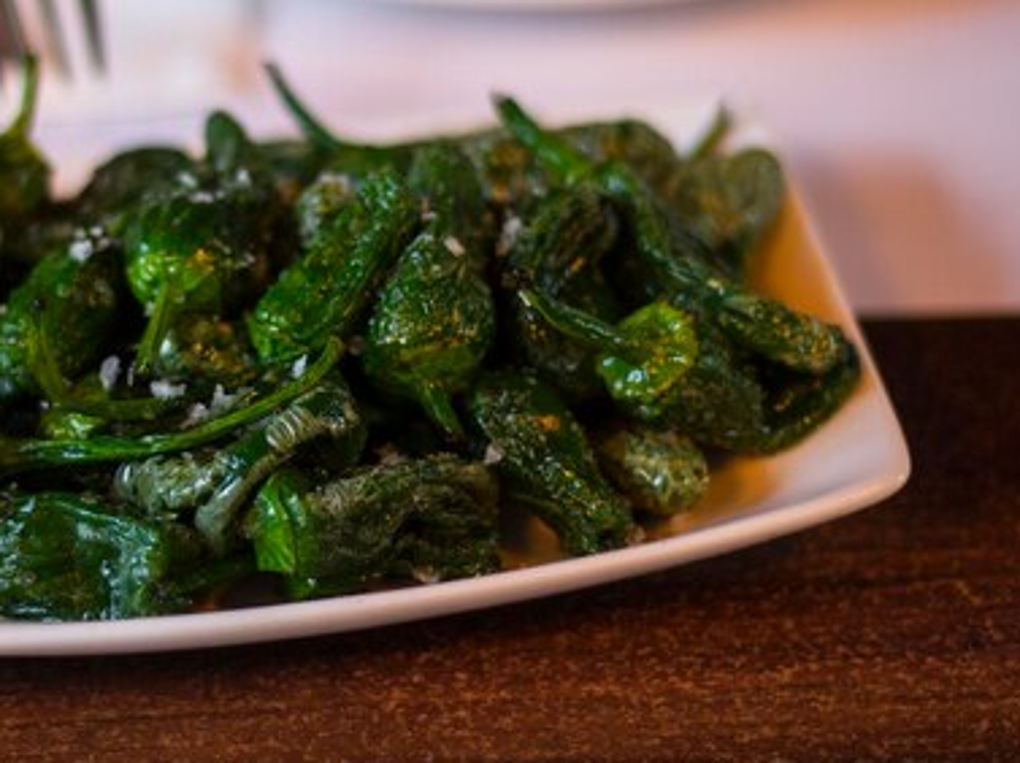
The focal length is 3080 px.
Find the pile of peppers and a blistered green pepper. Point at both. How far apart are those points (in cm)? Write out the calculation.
Pile of peppers: pixel (296, 361), depth ≈ 47.2 cm
Blistered green pepper: pixel (688, 261), depth ≈ 48.9 cm
Offset in the image plane ≈ 6.4 cm
Depth offset = 48.9 - 47.2 = 1.7 cm
Total distance = sqrt(offset in the image plane^2 + depth offset^2) = sqrt(6.4^2 + 1.7^2) = 6.6 cm
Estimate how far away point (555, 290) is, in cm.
48.3
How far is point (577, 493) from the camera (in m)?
0.46
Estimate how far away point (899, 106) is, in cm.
59.2
